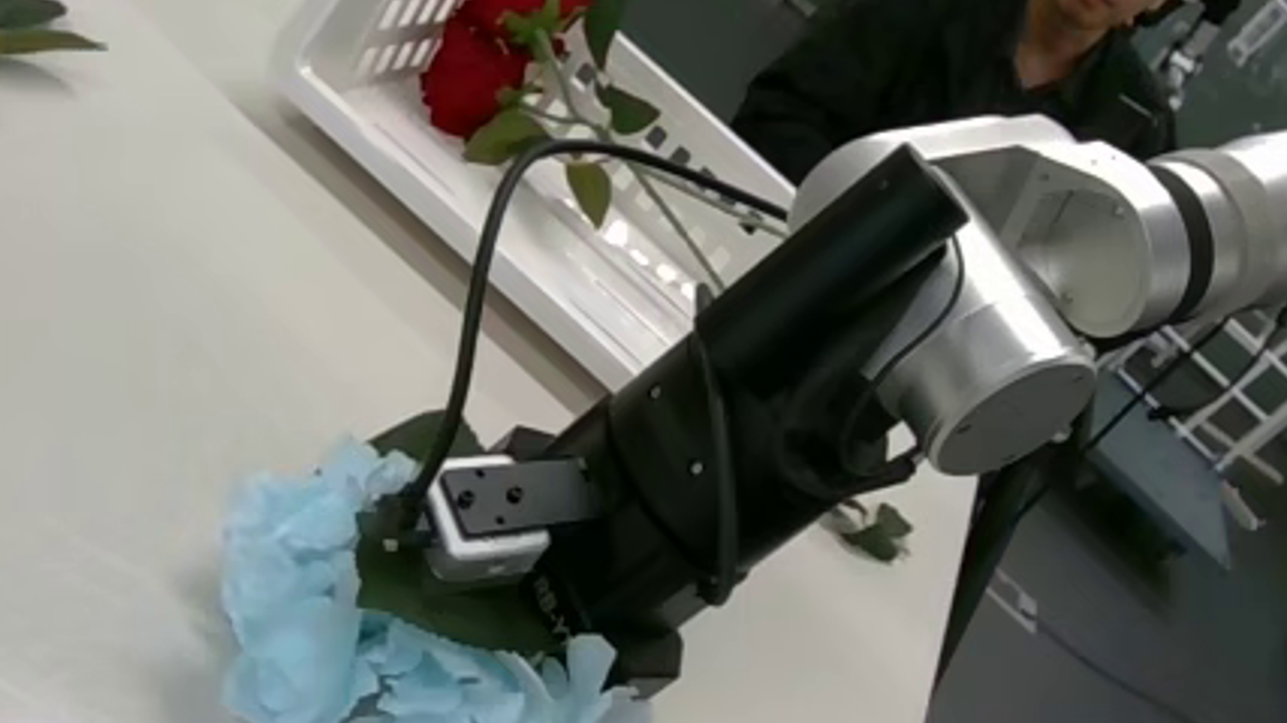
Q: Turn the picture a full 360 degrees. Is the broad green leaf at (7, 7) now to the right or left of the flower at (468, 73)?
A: left
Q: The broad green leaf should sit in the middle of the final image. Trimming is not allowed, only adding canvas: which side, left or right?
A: left
